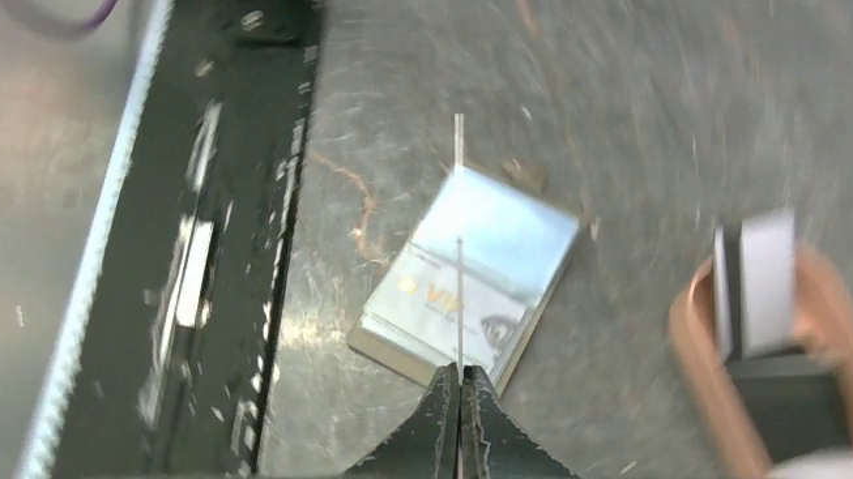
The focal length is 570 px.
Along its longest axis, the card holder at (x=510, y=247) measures 14.4 cm.
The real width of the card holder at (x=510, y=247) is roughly 10.2 cm.
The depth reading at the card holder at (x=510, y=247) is 37.6 cm.
